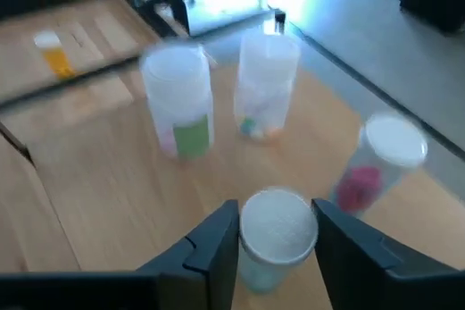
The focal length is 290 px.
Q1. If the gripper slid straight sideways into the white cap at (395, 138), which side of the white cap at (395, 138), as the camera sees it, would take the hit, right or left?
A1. Left.

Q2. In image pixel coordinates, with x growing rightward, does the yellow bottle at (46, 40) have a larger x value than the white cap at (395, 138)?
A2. No.

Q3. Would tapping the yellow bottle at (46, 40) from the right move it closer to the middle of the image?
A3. No.

